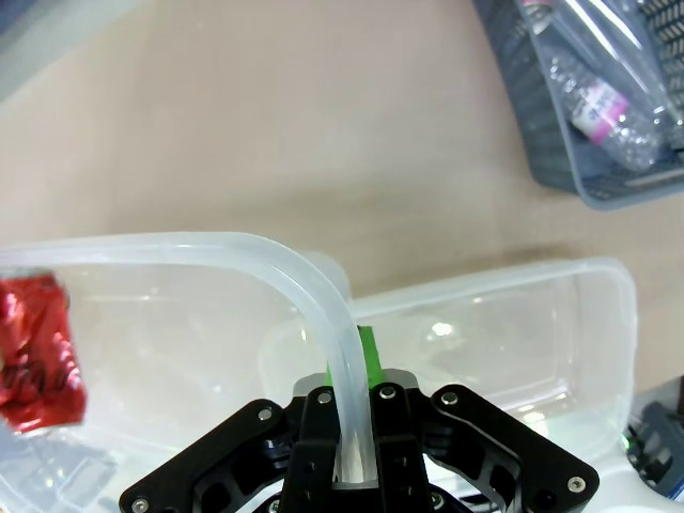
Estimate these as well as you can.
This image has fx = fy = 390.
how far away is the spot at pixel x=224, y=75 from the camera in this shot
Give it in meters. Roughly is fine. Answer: 0.35 meters
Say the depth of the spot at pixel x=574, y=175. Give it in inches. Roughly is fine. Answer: 9 inches
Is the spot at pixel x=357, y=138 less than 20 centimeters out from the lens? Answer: no
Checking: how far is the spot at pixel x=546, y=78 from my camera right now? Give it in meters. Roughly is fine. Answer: 0.22 meters
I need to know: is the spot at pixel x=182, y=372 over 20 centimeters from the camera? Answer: yes
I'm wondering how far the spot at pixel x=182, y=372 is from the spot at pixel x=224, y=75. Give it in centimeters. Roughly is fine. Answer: 34 centimeters
